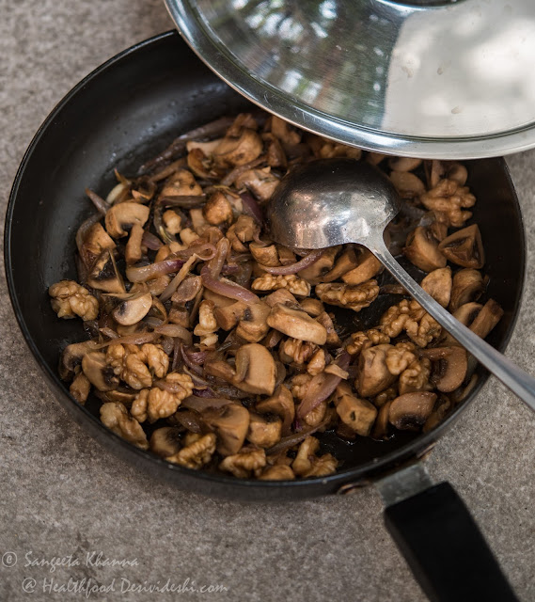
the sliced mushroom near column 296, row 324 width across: 1.3cm.
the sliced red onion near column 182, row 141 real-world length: 6.0cm.
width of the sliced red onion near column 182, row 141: 0.8cm.
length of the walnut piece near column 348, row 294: 3.0cm.
